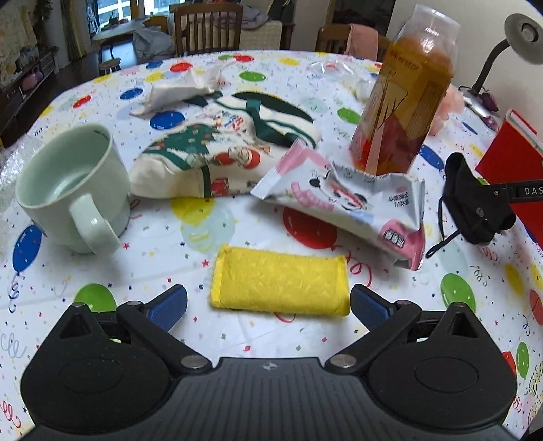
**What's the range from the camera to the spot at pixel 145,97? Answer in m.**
The camera is 0.310 metres from the spot at pixel 145,97.

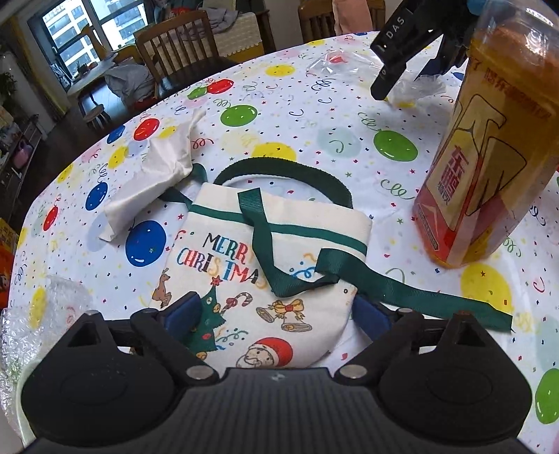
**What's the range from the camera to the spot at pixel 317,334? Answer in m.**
The camera is 0.124 metres from the spot at pixel 317,334.

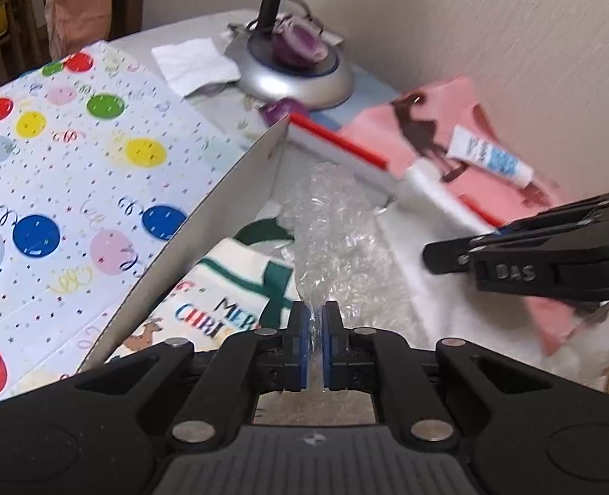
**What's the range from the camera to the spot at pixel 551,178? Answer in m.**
The camera is 0.513 metres from the spot at pixel 551,178.

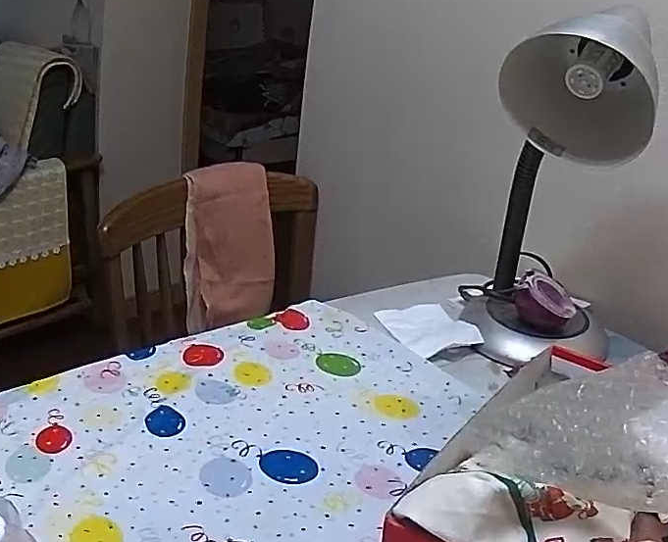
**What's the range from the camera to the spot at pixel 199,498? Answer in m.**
The camera is 0.553 metres from the spot at pixel 199,498.

